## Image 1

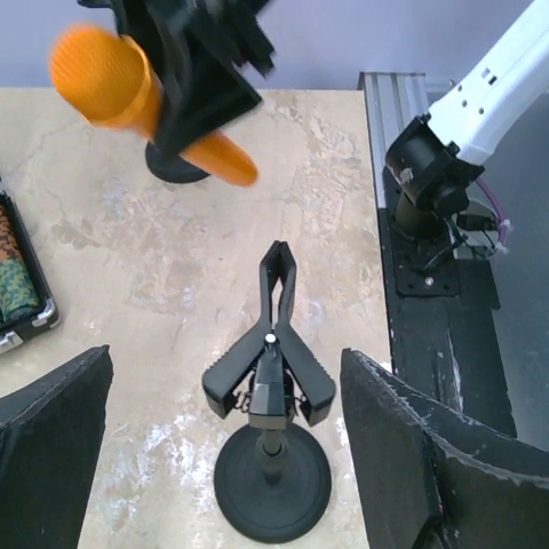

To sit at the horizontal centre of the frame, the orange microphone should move right.
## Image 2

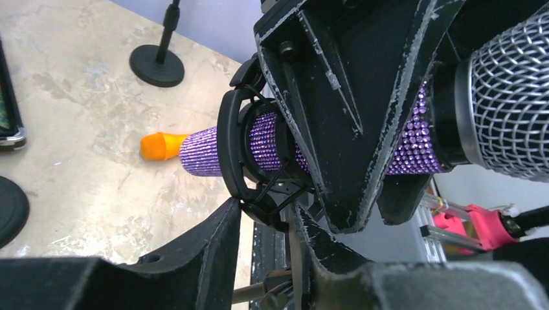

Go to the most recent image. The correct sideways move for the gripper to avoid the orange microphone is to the right.
